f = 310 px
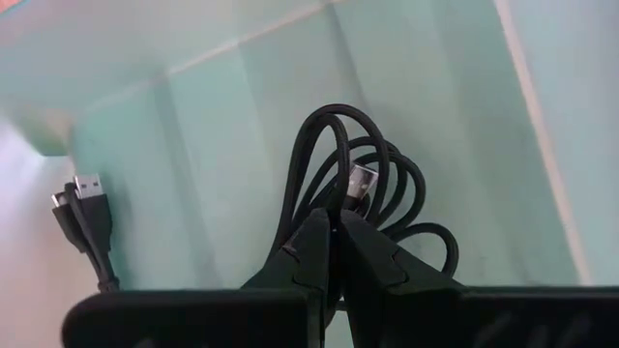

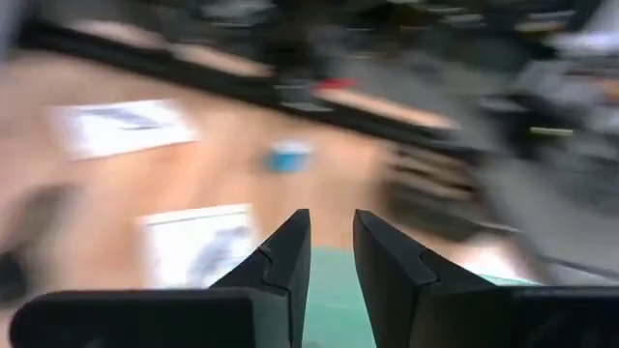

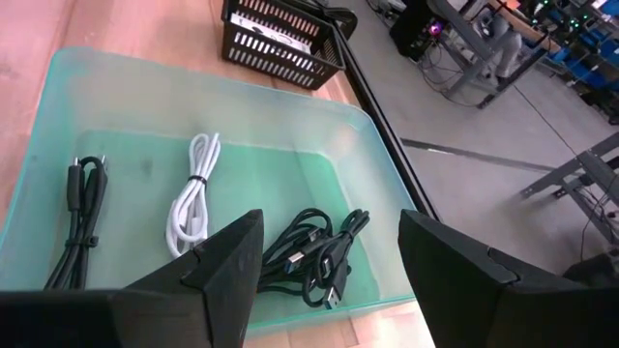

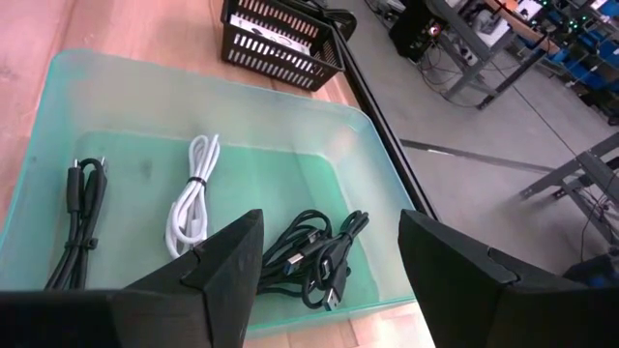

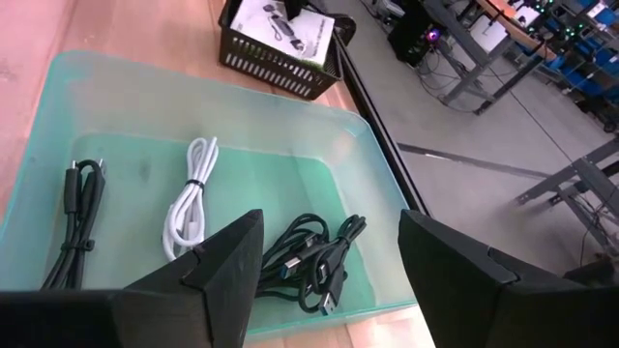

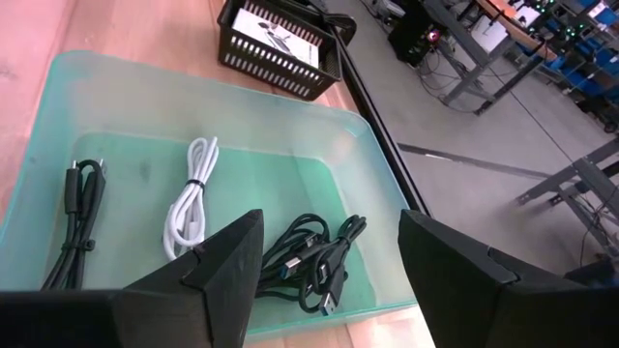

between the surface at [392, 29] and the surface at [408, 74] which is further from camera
surface at [392, 29]

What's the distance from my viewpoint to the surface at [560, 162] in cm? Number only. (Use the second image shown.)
287.7

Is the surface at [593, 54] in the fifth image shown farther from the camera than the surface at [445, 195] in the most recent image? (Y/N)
Y

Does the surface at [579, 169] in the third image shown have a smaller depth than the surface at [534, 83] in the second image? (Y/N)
Y

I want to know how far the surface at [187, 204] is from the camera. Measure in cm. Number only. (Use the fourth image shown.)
22.5

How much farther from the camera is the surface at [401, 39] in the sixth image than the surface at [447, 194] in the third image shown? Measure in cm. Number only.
114.2

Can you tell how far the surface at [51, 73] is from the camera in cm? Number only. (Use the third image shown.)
18.2

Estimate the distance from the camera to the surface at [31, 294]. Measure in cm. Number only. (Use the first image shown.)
20.7

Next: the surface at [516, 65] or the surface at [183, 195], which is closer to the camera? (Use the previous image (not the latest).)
surface at [183, 195]

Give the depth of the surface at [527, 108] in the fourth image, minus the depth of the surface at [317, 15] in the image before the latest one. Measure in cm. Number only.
346.9

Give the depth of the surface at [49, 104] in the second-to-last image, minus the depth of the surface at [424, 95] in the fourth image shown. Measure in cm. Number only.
-264.0

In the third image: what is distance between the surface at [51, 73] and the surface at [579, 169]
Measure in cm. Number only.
325.1

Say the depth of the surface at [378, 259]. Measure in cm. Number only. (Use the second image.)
7.8

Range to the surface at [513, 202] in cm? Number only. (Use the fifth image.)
245.2

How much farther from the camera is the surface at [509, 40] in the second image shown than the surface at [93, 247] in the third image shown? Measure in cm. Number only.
318.7

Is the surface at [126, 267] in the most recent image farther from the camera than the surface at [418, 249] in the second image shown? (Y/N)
Y

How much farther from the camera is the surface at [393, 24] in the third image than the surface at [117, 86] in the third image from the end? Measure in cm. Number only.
320.0

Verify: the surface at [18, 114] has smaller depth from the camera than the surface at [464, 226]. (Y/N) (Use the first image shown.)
N

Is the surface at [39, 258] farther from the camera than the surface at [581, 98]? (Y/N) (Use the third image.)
N

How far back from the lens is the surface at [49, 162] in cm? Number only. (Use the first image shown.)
18.5

